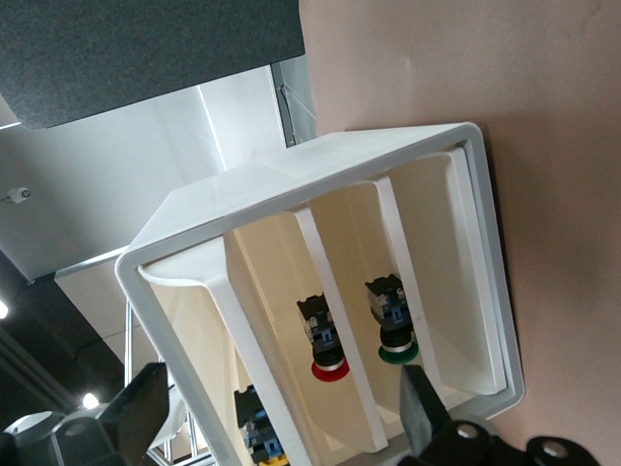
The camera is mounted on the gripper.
Verify: the red-capped at (325,367) has smaller depth from the camera than the spot at pixel (512,19). Return a boolean.
Answer:
false
am i right that the spot at pixel (293,434) is further from camera than the green-capped button at (397,350)
Return a boolean.
Answer:
false
Looking at this photo, what's the depth of the spot at pixel (574,424) in cm?
Answer:
33.0cm
how far is the spot at pixel (293,434) from the green-capped button at (397,350) in real life
Report lengths in cm.
Answer:
15.9cm
Need depth of the spot at pixel (349,79) from the camera. Report lengths in cm.
Answer:
54.1cm
